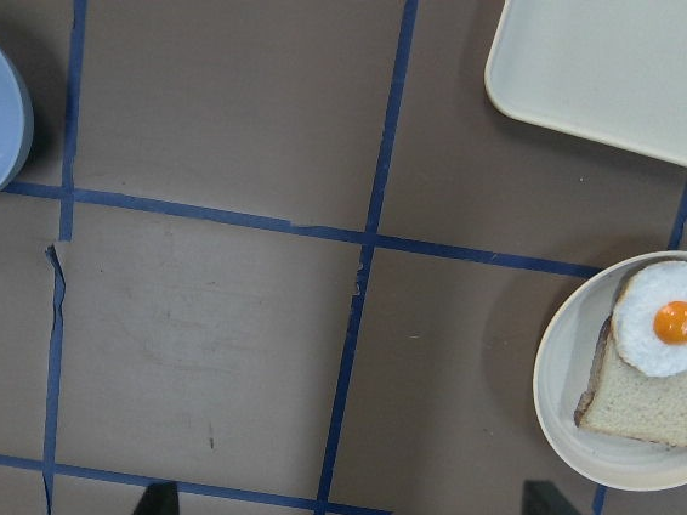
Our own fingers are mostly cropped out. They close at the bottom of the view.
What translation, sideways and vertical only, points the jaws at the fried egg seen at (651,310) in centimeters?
Approximately 25.5 cm right and 1.6 cm up.
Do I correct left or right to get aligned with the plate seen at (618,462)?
Pretty sure it's right.
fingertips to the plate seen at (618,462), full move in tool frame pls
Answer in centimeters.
The gripper should go 25.6 cm right, 11.8 cm down and 30.4 cm forward.
